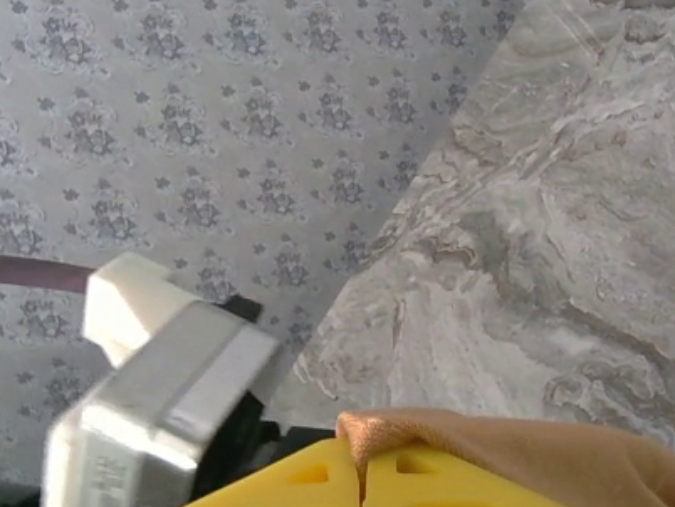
Prompt: Is point (528, 57) at a shallower depth than point (556, 358)?
Response: no

Prompt: How much distance separates the camera from point (224, 84)?
Response: About 67.1 cm from the camera.

Prompt: From the camera, how far is point (397, 17)?
Response: Looks like 74.1 cm.

Prompt: the depth at point (217, 203)?
Response: 69.6 cm.

